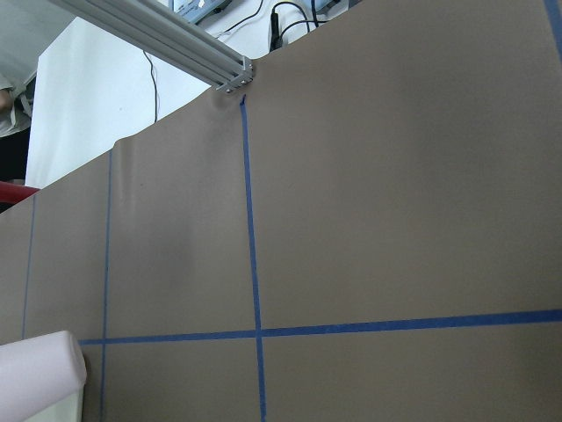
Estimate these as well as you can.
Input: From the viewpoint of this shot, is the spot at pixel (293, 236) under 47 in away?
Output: yes
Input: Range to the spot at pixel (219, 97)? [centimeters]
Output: The spot at pixel (219, 97) sits about 66.9 cm away.
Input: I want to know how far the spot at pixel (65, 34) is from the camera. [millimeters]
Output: Estimated at 1459 mm.
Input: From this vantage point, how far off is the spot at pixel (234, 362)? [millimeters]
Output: Close to 557 mm.
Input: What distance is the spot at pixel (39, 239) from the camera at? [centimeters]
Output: Roughly 105.0 cm from the viewpoint.
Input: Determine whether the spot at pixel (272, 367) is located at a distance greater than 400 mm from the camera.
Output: yes
